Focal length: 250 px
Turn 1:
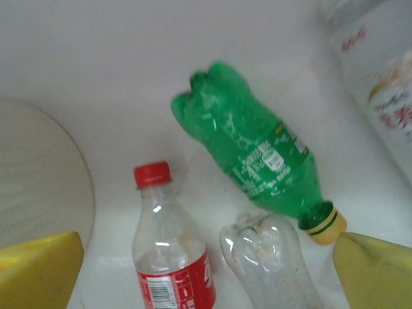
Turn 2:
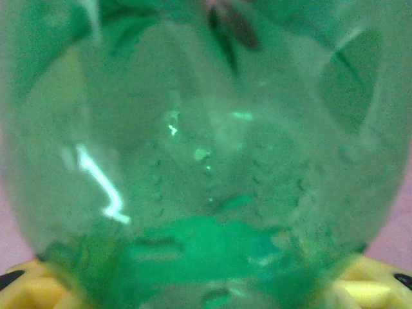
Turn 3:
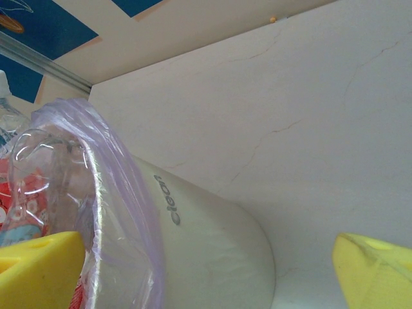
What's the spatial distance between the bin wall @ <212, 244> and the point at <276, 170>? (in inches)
About 8.3 in.
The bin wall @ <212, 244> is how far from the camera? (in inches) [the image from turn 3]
About 8.9 in.
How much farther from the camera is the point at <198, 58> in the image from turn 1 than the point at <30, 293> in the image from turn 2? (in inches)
6.8 in.
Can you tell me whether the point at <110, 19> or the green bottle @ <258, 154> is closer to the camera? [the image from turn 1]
The green bottle @ <258, 154>.
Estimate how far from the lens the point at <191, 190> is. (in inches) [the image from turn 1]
About 9.4 in.
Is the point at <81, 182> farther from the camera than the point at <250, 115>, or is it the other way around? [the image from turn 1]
The point at <81, 182>.
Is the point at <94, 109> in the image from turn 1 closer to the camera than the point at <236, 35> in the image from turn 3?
Yes.
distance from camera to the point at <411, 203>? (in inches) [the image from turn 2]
About 9.3 in.
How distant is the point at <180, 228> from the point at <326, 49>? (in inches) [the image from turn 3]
About 15.1 in.
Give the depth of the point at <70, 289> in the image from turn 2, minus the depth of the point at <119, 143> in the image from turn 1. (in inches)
-7.4 in.
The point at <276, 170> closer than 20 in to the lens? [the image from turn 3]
Yes.
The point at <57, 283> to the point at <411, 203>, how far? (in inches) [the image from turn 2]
About 11.4 in.
